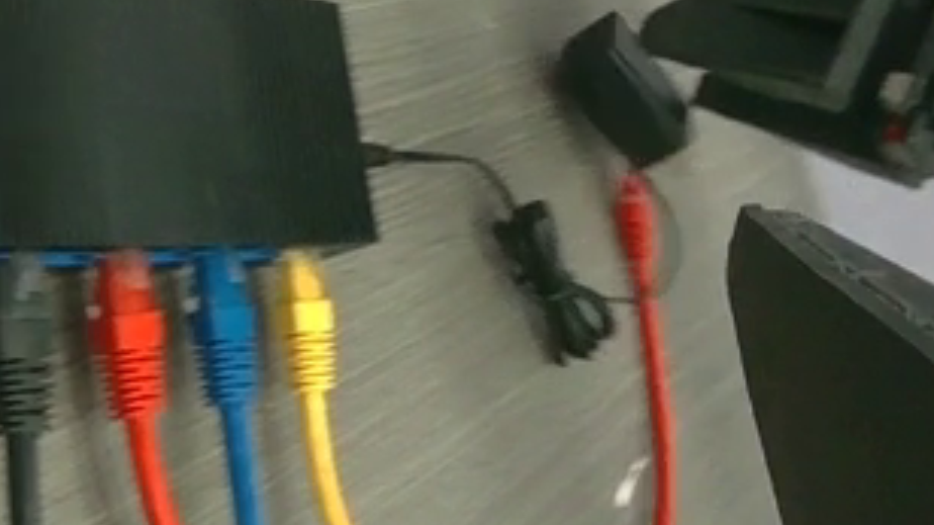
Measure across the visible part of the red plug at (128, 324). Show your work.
Actual size ≈ 3.4 cm
Opposite edges: (128, 253), (128, 420)
Apparent size = 420 - 253 = 167 px
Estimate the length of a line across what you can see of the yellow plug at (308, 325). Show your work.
Actual size ≈ 3.3 cm
Opposite edges: (303, 255), (313, 392)
Apparent size = sqrt((313 - 303)^2 + (392 - 255)^2) = 137 px
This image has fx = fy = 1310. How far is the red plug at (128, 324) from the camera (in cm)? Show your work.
Distance = focal length * actual size / apparent size = 1310 * 3.4 / 167 = 26.7 cm
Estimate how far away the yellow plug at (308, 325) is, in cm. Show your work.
Distance = focal length * actual size / apparent size = 1310 * 3.3 / 137 = 31.6 cm
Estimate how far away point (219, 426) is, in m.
0.295
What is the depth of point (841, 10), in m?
0.407
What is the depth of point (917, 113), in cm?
39.5
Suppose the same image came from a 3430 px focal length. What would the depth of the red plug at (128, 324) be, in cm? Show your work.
Distance = focal length * actual size / apparent size = 3430 * 3.4 / 167 = 69.8 cm
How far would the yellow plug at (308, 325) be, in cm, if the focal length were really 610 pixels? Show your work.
Distance = focal length * actual size / apparent size = 610 * 3.3 / 137 = 14.7 cm
